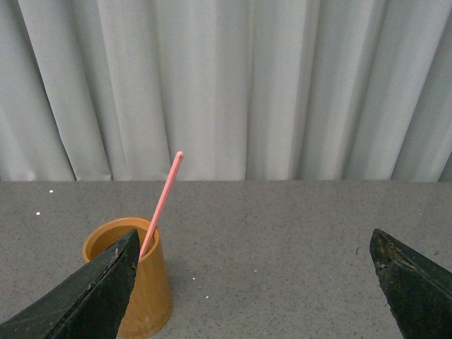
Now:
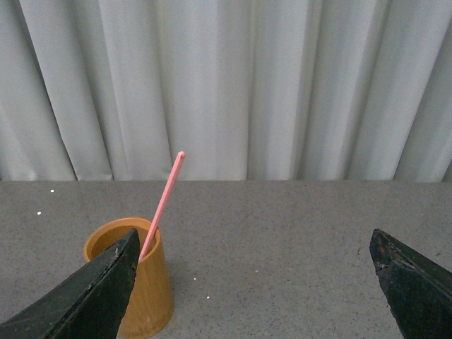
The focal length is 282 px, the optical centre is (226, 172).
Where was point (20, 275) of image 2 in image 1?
[19, 275]
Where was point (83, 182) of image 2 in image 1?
[82, 182]
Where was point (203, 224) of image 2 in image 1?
[202, 224]
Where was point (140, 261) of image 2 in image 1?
[140, 261]
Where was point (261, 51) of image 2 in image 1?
[260, 51]
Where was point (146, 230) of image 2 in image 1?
[145, 230]
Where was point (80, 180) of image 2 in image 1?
[79, 180]
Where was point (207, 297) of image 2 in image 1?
[206, 297]
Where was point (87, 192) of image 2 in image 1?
[86, 192]
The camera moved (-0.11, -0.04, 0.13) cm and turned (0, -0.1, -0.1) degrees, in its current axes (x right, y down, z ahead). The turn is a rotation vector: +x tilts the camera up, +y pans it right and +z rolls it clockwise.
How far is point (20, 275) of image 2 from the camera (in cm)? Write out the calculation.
Match in image 1: (19, 275)
Lens distortion: small
Without the rotation = (19, 275) rotated by (0, 0.1, 0.1) degrees = (20, 275)
Shift in x = 20 - 20 = 0 px, too small to triangulate
Depth by eye ≈ 42.7 cm
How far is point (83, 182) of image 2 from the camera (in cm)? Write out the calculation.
Match in image 1: (82, 182)
Lens distortion: small
Without the rotation = (82, 182) rotated by (0, 0.1, 0.1) degrees = (83, 182)
Shift in x = 83 - 83 = 0 px, too small to triangulate
Depth by eye ≈ 64.4 cm
